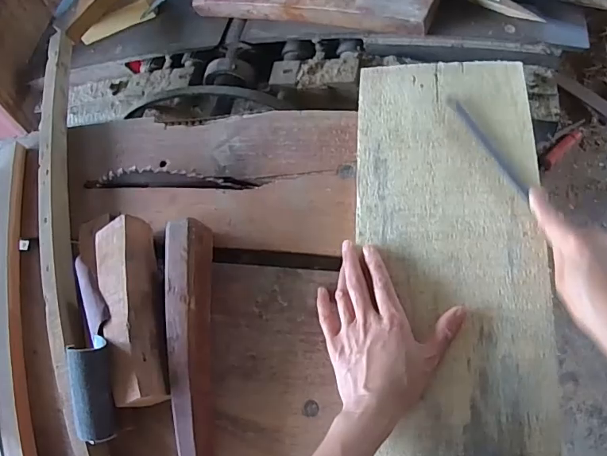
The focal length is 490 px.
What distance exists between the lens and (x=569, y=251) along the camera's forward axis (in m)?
0.370

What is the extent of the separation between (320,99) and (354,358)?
0.438m

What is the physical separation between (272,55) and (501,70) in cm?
39.5

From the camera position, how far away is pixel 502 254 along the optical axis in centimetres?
43.9

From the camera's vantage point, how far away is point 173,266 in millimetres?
504

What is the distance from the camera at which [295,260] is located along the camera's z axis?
0.547 meters

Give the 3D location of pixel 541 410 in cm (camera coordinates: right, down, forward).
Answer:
(21.1, 16.6, 38.2)

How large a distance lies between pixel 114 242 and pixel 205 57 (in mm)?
385

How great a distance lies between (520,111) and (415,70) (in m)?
0.131

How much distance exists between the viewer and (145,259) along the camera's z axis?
1.785 ft

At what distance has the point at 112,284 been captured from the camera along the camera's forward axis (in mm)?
516

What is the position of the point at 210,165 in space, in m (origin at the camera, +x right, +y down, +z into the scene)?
(-0.117, -0.077, 0.595)

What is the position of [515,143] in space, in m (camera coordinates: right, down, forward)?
(0.217, -0.093, 0.473)

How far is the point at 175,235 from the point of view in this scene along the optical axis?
20.29 inches

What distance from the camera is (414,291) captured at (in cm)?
45.2

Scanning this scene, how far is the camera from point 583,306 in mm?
350
